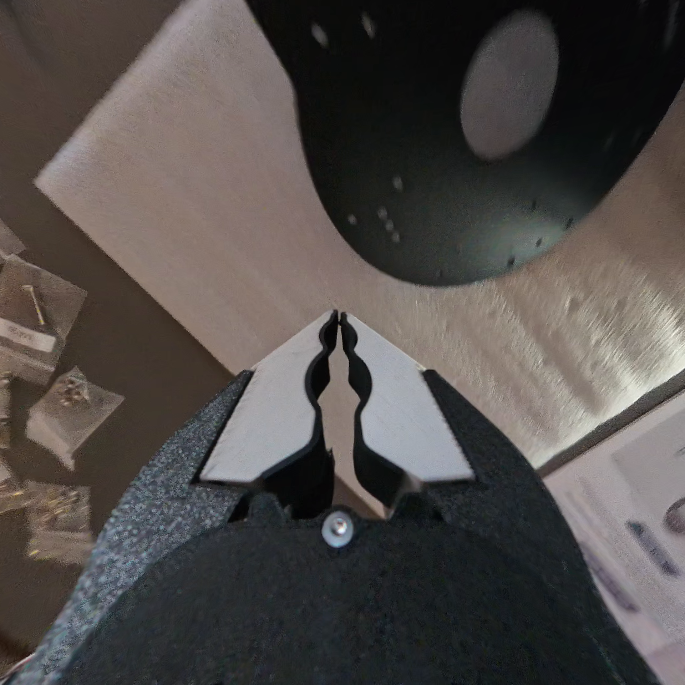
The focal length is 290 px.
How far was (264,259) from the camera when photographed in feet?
0.51

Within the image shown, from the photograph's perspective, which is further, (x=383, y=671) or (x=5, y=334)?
(x=5, y=334)

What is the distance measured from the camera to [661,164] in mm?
148

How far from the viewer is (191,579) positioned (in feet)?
0.15

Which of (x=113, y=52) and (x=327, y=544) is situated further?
(x=113, y=52)

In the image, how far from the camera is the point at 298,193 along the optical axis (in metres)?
0.15

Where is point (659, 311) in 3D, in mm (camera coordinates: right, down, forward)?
(184, -18, 167)

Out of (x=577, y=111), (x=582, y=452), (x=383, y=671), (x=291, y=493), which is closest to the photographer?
(x=383, y=671)

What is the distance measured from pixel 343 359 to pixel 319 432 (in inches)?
3.83

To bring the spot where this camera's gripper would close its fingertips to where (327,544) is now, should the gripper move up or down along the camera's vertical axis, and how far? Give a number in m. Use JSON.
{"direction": "down", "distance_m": 0.049}

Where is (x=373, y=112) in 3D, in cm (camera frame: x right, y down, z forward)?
(1.1, -7.8, 9.8)

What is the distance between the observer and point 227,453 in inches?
2.71

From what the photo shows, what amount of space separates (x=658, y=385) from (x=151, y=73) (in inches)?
12.93

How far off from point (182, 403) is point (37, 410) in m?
0.08

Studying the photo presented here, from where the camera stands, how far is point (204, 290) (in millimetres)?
160

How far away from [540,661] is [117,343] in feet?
0.68

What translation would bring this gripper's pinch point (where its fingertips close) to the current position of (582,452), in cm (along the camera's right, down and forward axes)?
(16.2, 8.9, 4.1)

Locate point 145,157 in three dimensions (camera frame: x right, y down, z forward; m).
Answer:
(-0.099, -0.092, 0.144)

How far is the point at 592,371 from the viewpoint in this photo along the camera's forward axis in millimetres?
174

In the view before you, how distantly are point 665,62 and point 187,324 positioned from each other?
0.24 m

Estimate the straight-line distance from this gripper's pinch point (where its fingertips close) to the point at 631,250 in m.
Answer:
0.16

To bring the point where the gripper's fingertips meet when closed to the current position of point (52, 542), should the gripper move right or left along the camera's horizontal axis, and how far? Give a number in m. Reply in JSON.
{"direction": "left", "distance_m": 0.202}

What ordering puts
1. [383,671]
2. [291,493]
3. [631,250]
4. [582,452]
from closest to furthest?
1. [383,671]
2. [291,493]
3. [631,250]
4. [582,452]

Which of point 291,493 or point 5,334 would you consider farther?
point 5,334

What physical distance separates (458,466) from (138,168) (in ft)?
0.63

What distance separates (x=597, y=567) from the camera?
216 millimetres

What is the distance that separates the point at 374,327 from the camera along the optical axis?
6.53 inches
